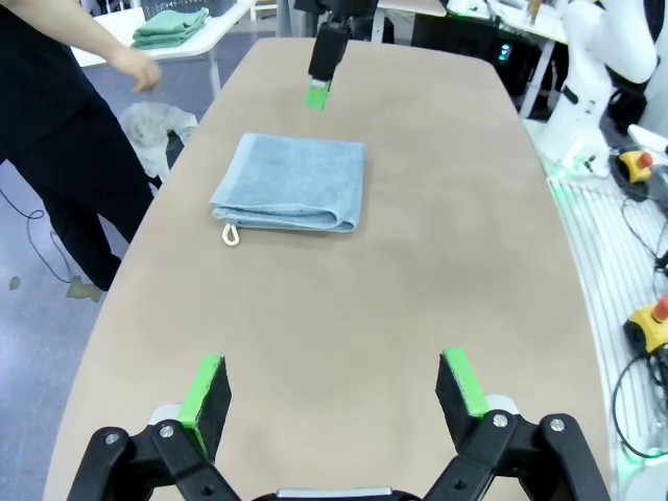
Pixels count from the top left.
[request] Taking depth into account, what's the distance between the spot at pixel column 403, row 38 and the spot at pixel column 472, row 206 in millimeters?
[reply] 2650 mm
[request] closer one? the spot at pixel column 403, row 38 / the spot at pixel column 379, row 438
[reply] the spot at pixel column 379, row 438
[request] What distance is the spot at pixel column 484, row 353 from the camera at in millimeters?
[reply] 378 mm
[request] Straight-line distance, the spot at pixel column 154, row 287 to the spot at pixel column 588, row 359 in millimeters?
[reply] 525 mm
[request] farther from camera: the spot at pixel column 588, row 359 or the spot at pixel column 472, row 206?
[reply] the spot at pixel column 472, row 206
